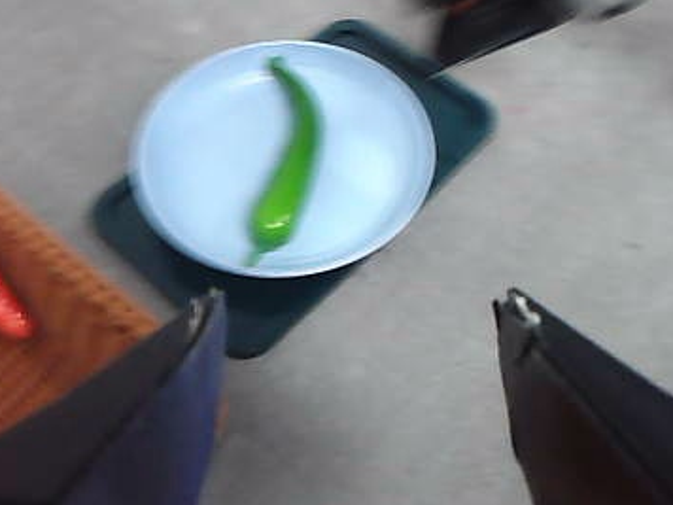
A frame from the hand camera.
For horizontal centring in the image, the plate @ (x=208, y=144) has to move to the right.
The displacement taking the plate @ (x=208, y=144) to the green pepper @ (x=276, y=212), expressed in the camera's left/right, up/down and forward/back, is 5.5 cm right, 4.4 cm down and 6.0 cm back.
